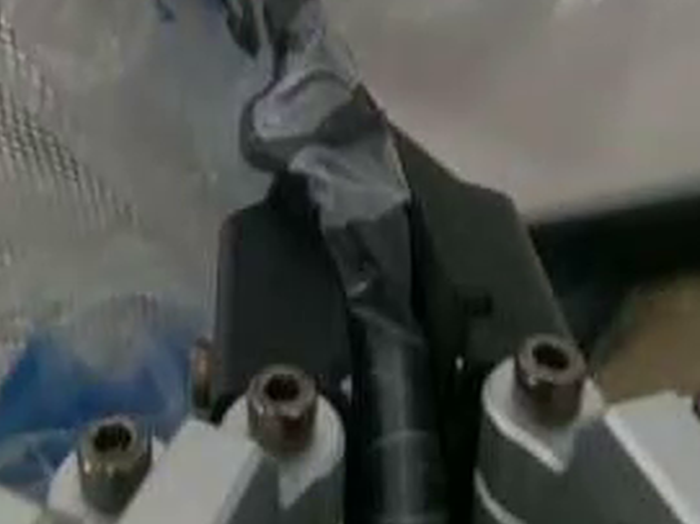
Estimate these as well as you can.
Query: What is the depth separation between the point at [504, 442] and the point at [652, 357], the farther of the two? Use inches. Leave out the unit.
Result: 15.8
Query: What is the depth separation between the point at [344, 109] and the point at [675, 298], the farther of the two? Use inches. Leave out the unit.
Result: 15.3
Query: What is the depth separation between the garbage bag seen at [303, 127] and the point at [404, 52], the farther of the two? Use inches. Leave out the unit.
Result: 10.1
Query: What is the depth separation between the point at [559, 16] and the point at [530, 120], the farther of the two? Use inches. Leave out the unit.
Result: 4.0
